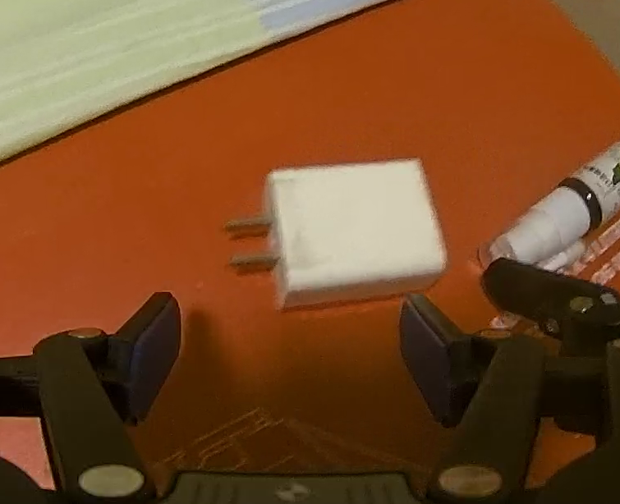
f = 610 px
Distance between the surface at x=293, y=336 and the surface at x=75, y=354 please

approximately 12.2 centimeters

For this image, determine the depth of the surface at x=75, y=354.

approximately 9.5 centimeters

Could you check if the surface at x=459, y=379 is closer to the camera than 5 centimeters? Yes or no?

no

